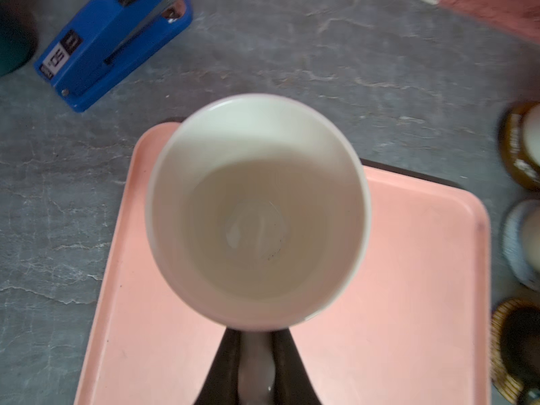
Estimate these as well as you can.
[INFO] point (183, 46) depth estimate: 9.1 inches.
[INFO] sensor-to-point (356, 315) distance: 9.3 inches.
[INFO] Euclidean point (77, 321)–point (49, 295): 1.2 inches.
[INFO] point (31, 96) z-depth: 7.6 inches.
[INFO] point (408, 165) depth (from camera): 10.8 inches.
[INFO] sensor-to-point (401, 179) distance: 10.2 inches.
